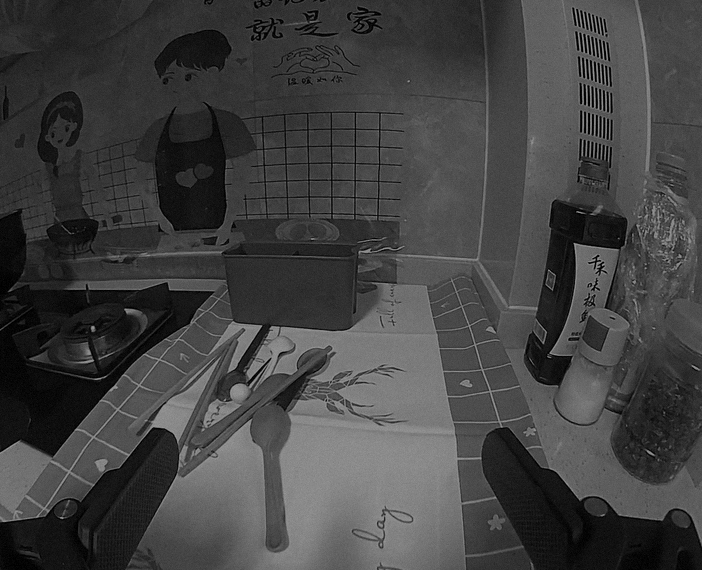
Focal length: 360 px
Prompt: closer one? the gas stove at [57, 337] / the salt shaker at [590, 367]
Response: the salt shaker

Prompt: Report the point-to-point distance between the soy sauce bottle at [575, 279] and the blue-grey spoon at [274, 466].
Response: about 34.5 centimeters

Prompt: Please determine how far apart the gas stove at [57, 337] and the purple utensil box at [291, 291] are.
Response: about 40.5 centimeters

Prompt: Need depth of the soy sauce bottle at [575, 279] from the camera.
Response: about 32.5 centimeters

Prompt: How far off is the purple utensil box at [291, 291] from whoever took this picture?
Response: about 48.7 centimeters

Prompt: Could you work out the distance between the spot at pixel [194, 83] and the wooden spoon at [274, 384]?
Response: about 56.2 centimeters

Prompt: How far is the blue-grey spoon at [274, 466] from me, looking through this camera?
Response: about 27.0 centimeters

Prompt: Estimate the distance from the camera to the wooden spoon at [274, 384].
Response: about 36.9 centimeters

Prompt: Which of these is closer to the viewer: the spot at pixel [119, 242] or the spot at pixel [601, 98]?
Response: the spot at pixel [601, 98]

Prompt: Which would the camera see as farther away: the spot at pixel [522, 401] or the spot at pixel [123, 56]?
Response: the spot at pixel [123, 56]

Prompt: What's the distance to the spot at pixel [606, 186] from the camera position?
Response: about 30.9 centimeters

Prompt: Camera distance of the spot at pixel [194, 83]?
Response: about 55.3 centimeters

